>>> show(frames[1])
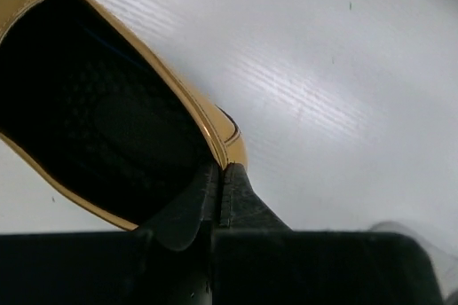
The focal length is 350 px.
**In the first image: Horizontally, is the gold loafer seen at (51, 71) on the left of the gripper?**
Yes

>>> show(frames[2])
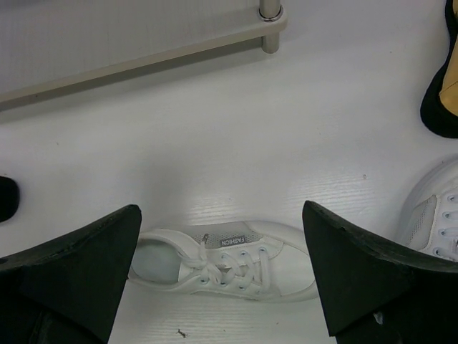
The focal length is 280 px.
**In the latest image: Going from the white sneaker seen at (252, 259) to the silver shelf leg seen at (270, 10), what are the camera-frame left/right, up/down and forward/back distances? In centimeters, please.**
Right 2.5 cm, up 27.7 cm, forward 4.3 cm

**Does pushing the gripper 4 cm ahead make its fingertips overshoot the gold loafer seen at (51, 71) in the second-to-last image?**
No

